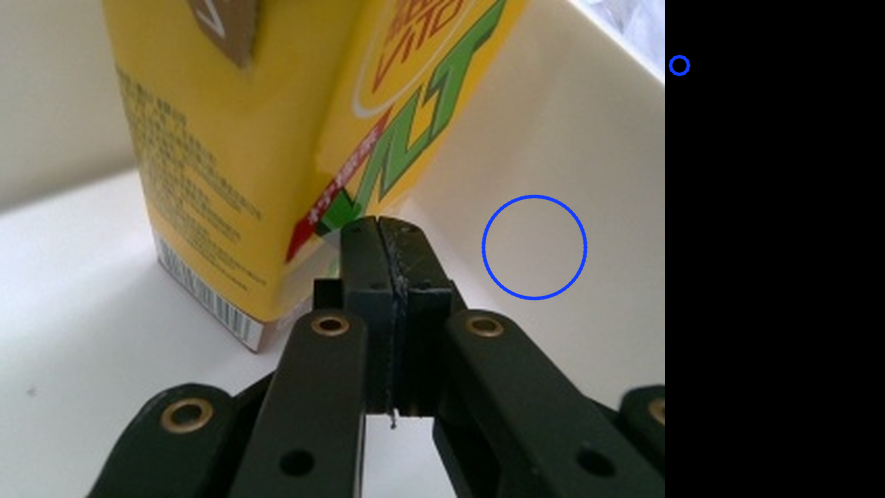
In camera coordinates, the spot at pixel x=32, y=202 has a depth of 0.131 m.
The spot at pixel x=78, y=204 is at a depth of 0.134 m.
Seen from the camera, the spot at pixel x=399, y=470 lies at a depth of 0.120 m.
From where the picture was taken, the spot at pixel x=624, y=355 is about 0.116 m away.
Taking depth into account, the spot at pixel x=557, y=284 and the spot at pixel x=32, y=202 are 0.151 m apart.
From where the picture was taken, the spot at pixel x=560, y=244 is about 0.118 m away.
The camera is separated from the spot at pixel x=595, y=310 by 0.117 m.
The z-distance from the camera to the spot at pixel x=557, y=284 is 0.123 m.
